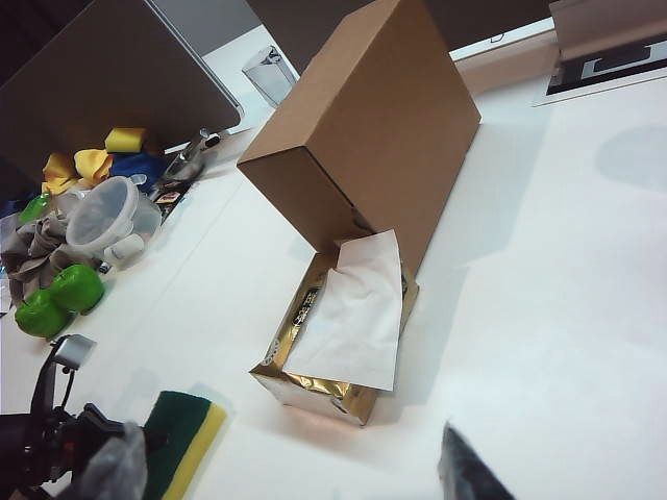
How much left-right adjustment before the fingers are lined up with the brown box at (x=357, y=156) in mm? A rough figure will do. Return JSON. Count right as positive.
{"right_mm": 18}
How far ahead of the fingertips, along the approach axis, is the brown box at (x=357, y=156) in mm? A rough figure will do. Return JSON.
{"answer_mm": 308}
